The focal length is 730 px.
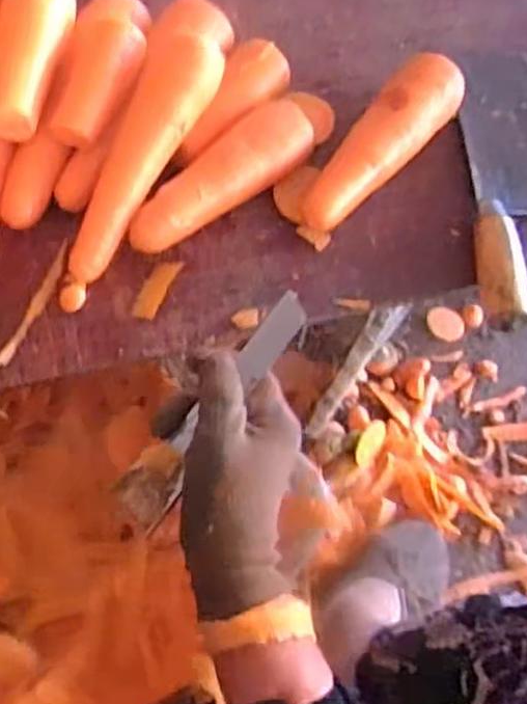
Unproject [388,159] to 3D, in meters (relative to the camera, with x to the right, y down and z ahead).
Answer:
(0.091, -0.143, 0.540)

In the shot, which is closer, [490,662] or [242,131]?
[490,662]

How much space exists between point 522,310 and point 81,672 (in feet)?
1.279

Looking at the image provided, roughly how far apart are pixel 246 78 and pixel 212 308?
0.602ft

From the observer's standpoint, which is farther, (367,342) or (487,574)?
(487,574)

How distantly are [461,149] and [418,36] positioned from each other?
5.08 inches

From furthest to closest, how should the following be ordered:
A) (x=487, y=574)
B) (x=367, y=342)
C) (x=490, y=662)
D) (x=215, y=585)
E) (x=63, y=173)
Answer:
1. (x=487, y=574)
2. (x=367, y=342)
3. (x=63, y=173)
4. (x=490, y=662)
5. (x=215, y=585)

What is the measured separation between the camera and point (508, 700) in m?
0.434

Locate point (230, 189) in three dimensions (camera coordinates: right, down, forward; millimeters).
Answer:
(-24, -118, 519)

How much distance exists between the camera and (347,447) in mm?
822

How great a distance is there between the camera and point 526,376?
0.900 m

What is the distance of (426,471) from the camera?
0.813m

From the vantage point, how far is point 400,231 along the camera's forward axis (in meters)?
0.553

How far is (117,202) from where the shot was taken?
0.502m

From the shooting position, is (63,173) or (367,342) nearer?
(63,173)

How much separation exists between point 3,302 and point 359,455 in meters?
0.451

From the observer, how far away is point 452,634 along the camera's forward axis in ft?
1.797

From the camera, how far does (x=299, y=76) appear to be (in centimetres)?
61.3

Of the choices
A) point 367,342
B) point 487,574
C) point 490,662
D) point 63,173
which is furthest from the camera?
point 487,574

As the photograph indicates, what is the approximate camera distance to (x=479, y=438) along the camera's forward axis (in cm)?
87.1

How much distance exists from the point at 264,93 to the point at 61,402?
0.960 ft

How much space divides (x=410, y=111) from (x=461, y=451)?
17.60 inches

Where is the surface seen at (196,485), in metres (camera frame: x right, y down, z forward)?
(-0.038, 0.072, 0.402)
